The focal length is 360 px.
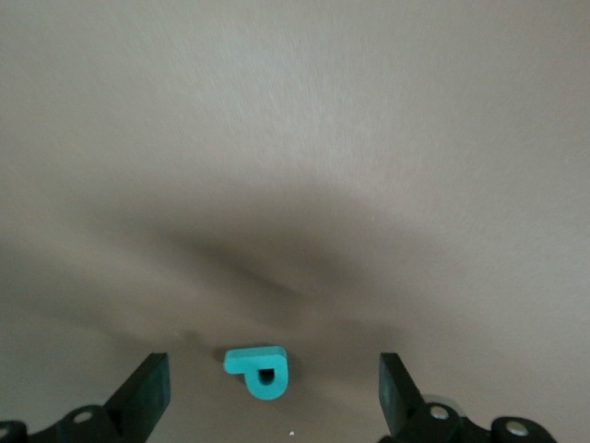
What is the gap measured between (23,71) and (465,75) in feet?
0.662

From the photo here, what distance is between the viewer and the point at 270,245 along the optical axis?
0.583ft

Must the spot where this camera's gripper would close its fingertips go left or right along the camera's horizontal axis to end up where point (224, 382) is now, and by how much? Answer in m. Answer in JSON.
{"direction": "left", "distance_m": 0.029}

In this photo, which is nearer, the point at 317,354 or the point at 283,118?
the point at 283,118

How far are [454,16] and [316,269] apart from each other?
135 millimetres

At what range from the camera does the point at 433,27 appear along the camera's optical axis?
163 millimetres

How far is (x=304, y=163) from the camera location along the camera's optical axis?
0.561ft

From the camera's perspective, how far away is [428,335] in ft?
0.622

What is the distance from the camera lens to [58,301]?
0.584 feet

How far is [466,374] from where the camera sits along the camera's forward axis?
7.67 inches

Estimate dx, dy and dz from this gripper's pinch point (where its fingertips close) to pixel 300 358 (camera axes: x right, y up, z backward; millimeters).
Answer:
(11, -8, -25)

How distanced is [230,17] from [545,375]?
0.246m

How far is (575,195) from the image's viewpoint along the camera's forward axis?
0.179 meters

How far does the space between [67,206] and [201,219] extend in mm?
64

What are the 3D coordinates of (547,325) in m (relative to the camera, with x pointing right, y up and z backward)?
(0.135, -0.054, -0.191)

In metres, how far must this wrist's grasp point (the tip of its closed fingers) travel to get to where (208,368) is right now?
0.046

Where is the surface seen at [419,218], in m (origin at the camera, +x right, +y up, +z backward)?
(0.061, 0.004, -0.178)

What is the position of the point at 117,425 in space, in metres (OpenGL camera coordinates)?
(-0.056, -0.062, -0.109)

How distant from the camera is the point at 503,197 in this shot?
178 millimetres

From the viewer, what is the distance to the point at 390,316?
18.7 centimetres

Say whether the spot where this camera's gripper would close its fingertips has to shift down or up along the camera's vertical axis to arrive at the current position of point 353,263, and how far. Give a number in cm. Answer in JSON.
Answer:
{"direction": "up", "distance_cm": 4.3}

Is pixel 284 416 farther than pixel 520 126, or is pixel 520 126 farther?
pixel 284 416

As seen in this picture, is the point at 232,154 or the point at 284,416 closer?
the point at 232,154

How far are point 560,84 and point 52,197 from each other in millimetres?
249

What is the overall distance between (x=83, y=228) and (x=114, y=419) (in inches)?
3.86
